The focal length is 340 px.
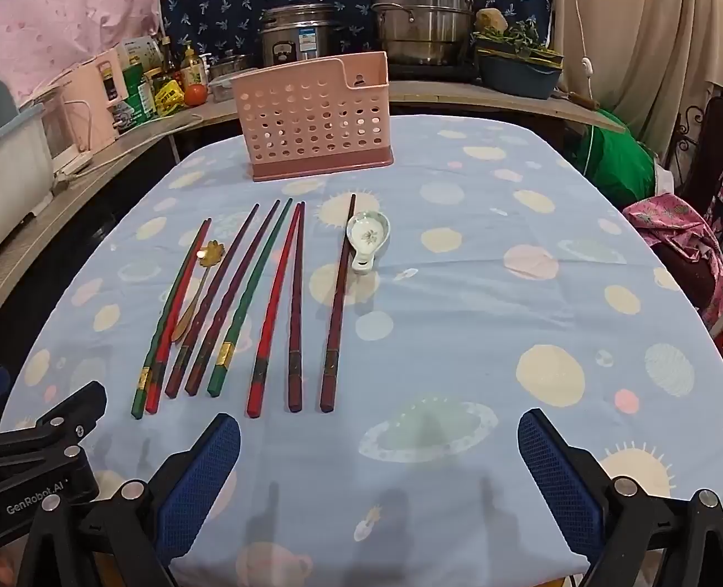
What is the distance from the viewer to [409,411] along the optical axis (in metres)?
0.18

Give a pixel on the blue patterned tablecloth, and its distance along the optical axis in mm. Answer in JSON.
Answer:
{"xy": [490, 292], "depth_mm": 237}

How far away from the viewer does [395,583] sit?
0.11m

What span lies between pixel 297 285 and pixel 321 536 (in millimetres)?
179

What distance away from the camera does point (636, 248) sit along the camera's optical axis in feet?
0.88

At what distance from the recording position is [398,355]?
20.7cm

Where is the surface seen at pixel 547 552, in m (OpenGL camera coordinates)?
(0.088, -0.123, -0.111)

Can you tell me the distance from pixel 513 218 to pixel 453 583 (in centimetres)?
30.2

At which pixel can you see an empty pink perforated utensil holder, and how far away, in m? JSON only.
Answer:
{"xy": [315, 118], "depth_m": 0.365}

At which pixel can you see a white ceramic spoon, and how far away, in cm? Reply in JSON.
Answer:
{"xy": [368, 237], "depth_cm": 29.6}

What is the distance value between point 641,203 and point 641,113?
536mm

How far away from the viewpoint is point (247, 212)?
0.36 m

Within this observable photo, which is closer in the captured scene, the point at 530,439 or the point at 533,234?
the point at 530,439

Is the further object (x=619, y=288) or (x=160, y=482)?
(x=619, y=288)

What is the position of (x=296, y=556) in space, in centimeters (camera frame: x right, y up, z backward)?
(-3.3, -12.3, -12.5)

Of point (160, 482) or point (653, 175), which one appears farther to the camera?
point (653, 175)

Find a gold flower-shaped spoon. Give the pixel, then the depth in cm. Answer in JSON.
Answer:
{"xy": [202, 281], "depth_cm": 28.1}

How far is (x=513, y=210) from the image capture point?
1.032 ft

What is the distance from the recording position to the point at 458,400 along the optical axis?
18.0 cm

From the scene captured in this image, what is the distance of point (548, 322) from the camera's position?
212 millimetres

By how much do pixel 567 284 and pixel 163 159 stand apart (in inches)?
32.39
